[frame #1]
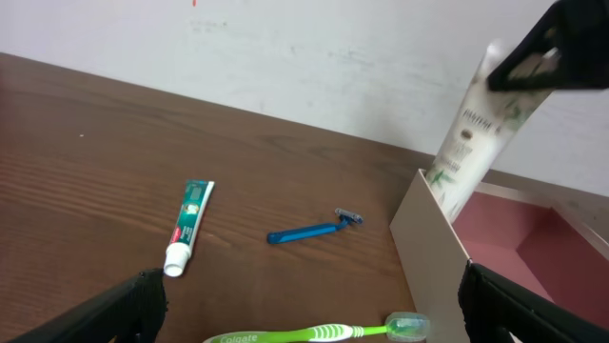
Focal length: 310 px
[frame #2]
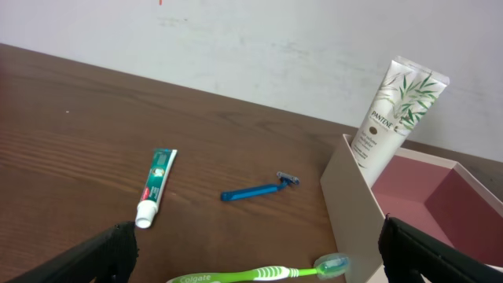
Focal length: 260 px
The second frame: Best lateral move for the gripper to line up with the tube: right.
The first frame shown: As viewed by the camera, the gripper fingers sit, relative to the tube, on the right.
